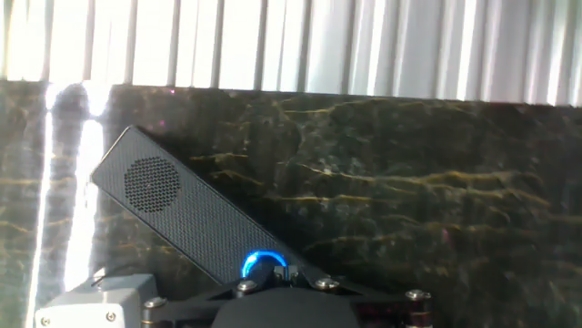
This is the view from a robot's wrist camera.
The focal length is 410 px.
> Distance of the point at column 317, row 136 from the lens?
370 mm
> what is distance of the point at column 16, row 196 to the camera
386 mm
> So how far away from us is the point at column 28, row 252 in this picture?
388 mm
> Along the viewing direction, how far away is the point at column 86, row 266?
386 mm
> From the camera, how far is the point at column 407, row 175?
367 mm
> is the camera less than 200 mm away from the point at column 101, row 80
No
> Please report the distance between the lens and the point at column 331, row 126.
369 mm
